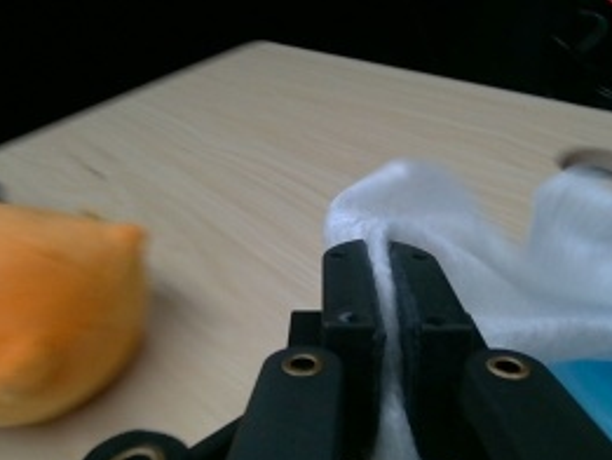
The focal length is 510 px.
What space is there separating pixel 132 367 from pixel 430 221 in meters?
0.22

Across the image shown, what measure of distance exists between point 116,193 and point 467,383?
43.4cm

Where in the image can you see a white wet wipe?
[578, 256]

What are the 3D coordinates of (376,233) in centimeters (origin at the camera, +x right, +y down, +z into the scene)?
(1.5, 0.1, 10.7)

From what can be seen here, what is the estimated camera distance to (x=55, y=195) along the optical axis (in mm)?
469

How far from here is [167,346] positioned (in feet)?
0.96

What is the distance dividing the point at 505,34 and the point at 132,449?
1.77 metres

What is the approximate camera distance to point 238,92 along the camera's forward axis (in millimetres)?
595

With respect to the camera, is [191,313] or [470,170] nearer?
[191,313]

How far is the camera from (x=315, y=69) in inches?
24.06

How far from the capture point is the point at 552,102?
0.44m

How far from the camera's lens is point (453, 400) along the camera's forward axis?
0.07 m

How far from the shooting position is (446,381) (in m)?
0.07

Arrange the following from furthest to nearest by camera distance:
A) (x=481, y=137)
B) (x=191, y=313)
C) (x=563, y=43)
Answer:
1. (x=563, y=43)
2. (x=481, y=137)
3. (x=191, y=313)

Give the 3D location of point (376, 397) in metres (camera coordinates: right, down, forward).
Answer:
(0.011, 0.026, 0.077)

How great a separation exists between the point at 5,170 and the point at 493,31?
148.9 centimetres

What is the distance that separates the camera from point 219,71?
669 millimetres

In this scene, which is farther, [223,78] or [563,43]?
[563,43]
